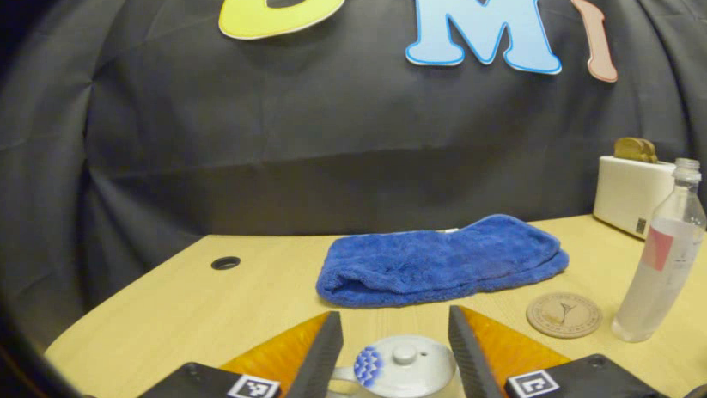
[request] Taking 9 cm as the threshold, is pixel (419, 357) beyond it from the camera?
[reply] yes
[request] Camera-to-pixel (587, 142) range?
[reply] 48.9 cm
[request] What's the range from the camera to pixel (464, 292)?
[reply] 31.2 cm
